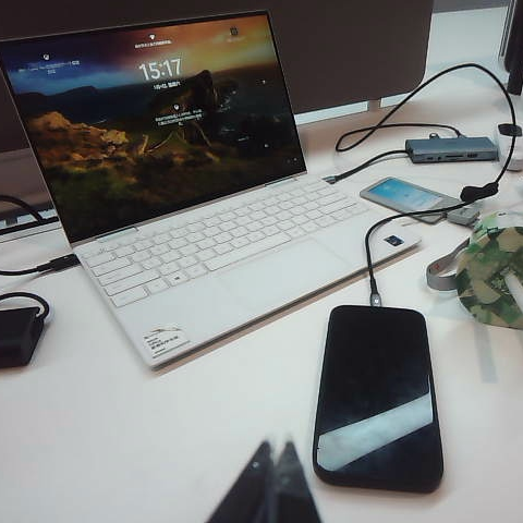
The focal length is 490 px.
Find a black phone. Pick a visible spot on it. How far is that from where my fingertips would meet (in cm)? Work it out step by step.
Where the fingertips would meet: at (278, 460), depth ≈ 9.5 cm
Black phone: at (378, 394), depth ≈ 34.8 cm
Ahead = object depth - fingertip depth = 34.8 - 9.5 = 25.3 cm
Right of the fingertips ≈ 4.6 cm
Down from the fingertips ≈ 5.5 cm
Distance = sqrt(ahead^2 + right^2 + down^2) = sqrt(25.3^2 + 4.6^2 + 5.5^2) = 26.3 cm
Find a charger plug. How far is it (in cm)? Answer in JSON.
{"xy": [375, 298], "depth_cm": 44.3}
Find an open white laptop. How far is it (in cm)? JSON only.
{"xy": [203, 229], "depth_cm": 53.4}
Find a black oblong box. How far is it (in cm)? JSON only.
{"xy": [1, 336], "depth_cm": 38.0}
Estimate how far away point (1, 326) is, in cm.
38.9
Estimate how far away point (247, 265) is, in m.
0.480
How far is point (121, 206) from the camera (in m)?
0.530
